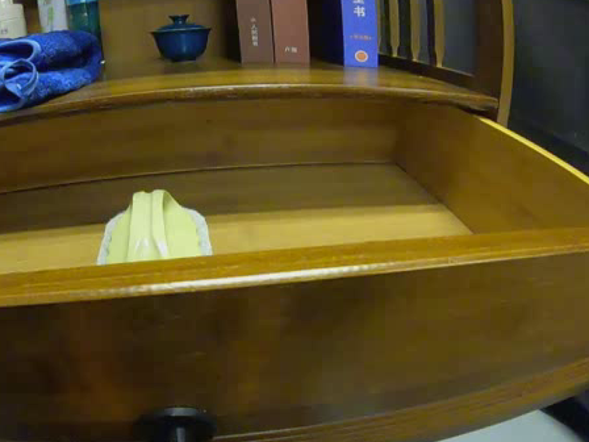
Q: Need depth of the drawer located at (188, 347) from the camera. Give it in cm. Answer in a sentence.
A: That's 10.0cm.
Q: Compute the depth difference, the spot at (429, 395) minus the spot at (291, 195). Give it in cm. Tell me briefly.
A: Close to -25.0cm.
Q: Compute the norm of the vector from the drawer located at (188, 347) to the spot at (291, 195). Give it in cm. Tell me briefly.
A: About 29.3cm.
